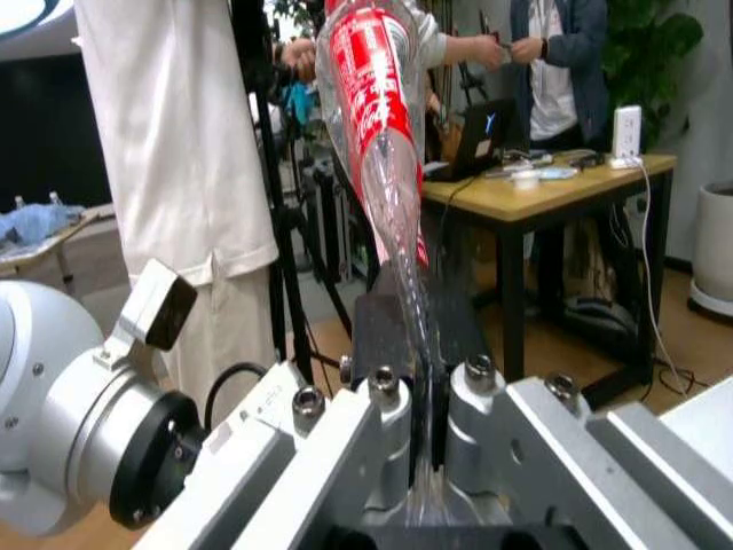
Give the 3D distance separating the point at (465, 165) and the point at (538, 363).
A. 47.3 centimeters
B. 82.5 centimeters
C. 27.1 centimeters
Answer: B
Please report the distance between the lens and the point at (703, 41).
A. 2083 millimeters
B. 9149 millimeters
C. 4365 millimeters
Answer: A
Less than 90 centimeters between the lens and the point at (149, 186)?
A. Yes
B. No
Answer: A
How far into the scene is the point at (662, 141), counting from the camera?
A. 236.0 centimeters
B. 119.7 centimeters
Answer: A
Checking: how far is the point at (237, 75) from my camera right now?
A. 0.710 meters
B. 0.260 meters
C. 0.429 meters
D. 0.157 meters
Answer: A
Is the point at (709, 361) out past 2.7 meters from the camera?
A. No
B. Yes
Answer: A
